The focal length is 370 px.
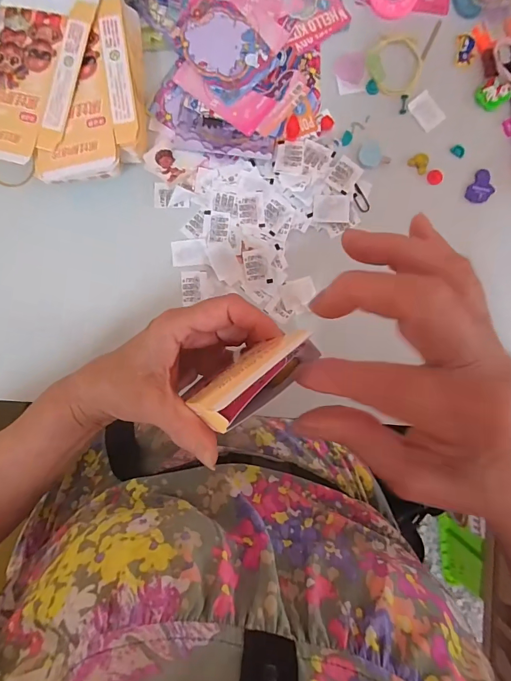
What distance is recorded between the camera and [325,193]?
326 millimetres

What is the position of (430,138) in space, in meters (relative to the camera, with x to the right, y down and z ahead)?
(0.158, -0.183, 0.334)

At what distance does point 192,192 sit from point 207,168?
2.6 centimetres

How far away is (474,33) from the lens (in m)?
0.333

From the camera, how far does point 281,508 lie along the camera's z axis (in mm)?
254

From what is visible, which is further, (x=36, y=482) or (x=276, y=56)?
(x=276, y=56)

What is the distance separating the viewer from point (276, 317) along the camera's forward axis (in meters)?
0.335

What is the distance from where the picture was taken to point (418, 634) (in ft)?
0.625

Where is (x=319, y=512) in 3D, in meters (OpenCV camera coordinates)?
(0.045, 0.120, 0.257)

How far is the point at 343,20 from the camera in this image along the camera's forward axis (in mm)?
331

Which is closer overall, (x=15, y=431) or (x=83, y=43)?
(x=15, y=431)

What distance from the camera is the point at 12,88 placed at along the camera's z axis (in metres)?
0.291

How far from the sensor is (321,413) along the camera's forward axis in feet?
0.590

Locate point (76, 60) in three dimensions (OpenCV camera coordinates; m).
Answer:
(-0.139, -0.217, 0.286)

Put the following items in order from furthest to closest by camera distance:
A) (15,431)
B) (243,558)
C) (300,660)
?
1. (15,431)
2. (243,558)
3. (300,660)

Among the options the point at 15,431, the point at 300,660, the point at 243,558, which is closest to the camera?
the point at 300,660

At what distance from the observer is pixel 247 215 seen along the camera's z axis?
1.075 ft

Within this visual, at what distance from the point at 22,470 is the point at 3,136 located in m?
0.257

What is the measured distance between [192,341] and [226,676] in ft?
0.543

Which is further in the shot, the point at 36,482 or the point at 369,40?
the point at 369,40

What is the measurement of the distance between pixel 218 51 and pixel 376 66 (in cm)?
14.1

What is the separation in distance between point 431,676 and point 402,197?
33.6cm

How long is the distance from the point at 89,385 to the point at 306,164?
0.251 metres
